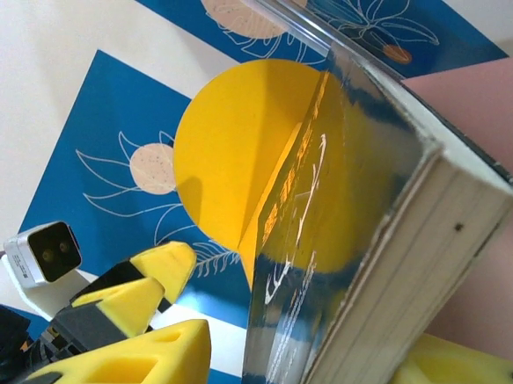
**Looking at this wrist-camera photo, should the end effector go up or down to be pointed right at the book at (384,206)?**
up

**Where's the book at (384,206) relative to the claw, left or right?**
right

